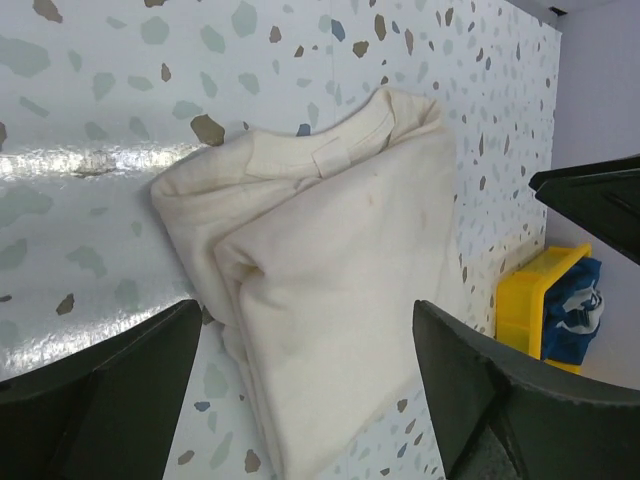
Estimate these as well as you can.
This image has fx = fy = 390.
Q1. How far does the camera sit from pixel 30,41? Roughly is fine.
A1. about 16cm

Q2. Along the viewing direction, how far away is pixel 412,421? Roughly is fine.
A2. about 43cm

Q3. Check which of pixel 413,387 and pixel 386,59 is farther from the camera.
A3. pixel 413,387

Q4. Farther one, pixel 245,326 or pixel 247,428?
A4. pixel 247,428

